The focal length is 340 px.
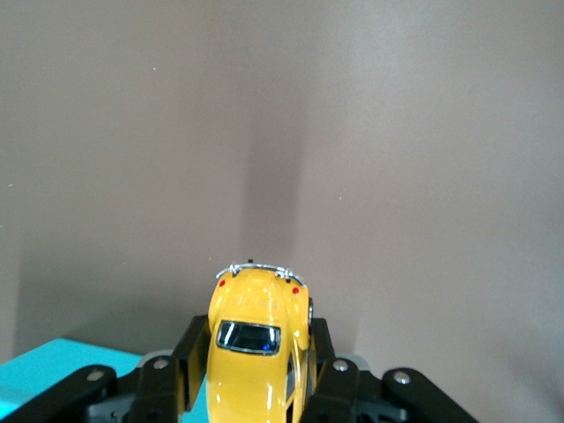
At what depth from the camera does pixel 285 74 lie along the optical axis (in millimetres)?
298

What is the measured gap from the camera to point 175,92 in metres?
0.307

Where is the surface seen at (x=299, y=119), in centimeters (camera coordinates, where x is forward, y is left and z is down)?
(30.1, -1.3, -8.2)

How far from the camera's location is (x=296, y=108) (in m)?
0.300

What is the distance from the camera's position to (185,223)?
318mm

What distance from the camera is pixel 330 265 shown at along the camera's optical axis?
1.021 feet

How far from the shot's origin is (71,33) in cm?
30.9

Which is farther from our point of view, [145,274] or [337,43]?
[145,274]

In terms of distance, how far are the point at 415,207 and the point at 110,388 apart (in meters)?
0.265

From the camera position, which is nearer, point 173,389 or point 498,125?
point 173,389

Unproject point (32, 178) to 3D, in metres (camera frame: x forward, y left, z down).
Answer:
(0.325, 0.243, -0.033)

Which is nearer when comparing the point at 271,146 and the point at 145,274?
the point at 271,146

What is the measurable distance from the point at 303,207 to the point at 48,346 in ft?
0.889

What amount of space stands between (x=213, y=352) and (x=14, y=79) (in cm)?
33.9

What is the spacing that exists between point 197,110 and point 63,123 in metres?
0.131

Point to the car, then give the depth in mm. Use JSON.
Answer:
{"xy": [257, 348], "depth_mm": 135}

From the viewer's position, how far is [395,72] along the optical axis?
291 mm

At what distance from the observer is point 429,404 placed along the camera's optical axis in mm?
95
